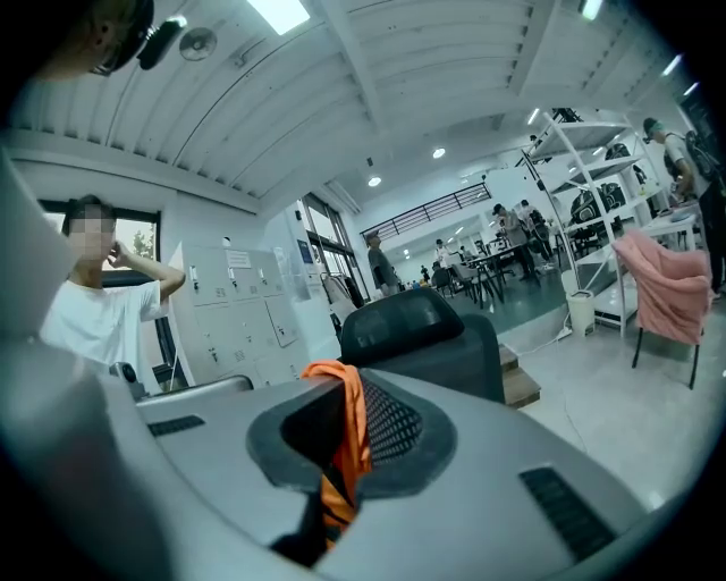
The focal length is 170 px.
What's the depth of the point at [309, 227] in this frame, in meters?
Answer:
About 3.941 meters
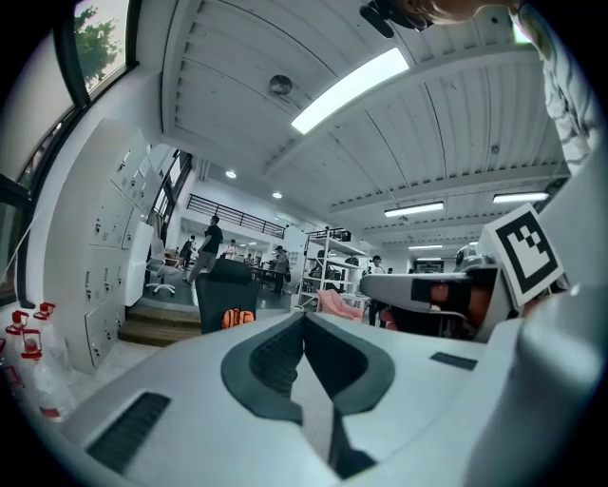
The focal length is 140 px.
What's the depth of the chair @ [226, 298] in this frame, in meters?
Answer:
About 1.021 meters
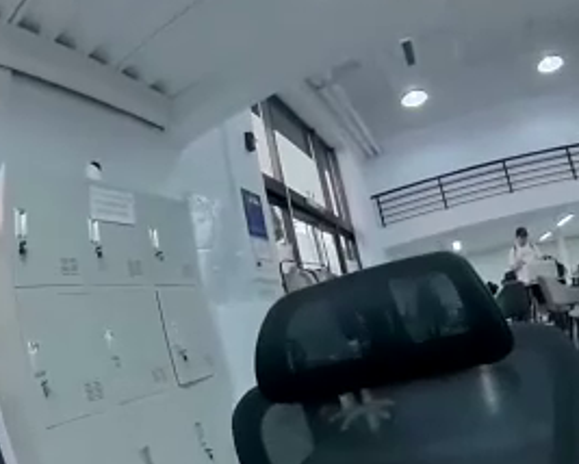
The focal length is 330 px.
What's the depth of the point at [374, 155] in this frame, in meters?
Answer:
About 5.507 meters
